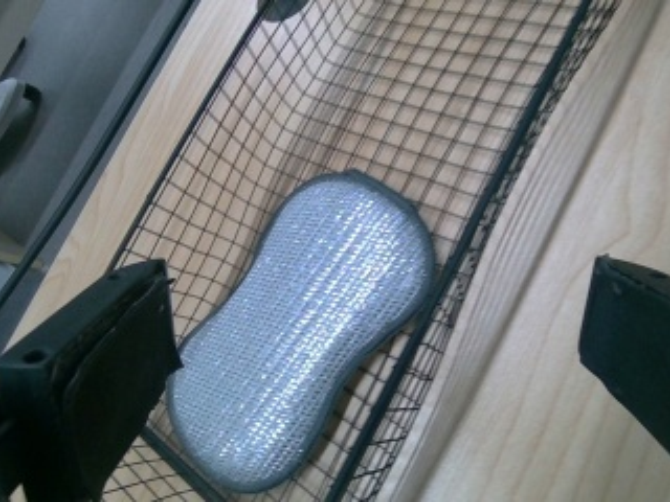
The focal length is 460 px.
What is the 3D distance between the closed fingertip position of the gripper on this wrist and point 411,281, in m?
0.11

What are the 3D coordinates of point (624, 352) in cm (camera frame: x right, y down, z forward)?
(5.3, 1.8, 8.3)

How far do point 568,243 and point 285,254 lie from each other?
13.8cm

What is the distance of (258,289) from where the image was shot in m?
0.24

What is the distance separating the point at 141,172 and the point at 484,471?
0.30 meters

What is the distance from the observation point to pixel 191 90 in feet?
1.13

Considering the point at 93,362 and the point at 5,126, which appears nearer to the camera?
the point at 93,362

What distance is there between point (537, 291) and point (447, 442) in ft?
0.26

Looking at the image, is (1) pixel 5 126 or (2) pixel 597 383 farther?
(1) pixel 5 126

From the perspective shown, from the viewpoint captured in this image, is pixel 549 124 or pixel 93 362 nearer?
pixel 93 362

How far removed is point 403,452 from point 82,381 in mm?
183

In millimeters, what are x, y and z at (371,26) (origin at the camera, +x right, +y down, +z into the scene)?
(23, -145, 292)

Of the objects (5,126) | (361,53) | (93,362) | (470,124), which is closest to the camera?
(93,362)

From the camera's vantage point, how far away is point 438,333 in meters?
0.22

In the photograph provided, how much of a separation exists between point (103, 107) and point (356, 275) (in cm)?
136.8

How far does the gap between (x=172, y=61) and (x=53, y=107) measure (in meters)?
1.34

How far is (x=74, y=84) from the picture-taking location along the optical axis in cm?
140.3

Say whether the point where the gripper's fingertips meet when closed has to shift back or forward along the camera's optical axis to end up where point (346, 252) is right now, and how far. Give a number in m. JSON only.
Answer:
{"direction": "forward", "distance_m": 0.117}

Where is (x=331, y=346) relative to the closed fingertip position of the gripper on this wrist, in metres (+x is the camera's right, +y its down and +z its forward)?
(-0.009, 0.039, 0.107)

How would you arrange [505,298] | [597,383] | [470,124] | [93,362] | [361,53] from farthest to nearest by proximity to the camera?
[361,53] → [470,124] → [505,298] → [597,383] → [93,362]

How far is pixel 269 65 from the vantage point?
310 millimetres

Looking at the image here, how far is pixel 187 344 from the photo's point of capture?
10.02 inches

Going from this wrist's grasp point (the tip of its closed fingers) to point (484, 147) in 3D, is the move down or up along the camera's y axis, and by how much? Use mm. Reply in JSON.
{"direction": "up", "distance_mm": 62}

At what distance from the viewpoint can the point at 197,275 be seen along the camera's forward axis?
11.44 inches

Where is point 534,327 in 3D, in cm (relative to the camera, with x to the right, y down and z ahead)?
(9.0, 3.4, 20.6)

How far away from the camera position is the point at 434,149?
0.822 feet

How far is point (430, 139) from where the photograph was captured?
253 millimetres
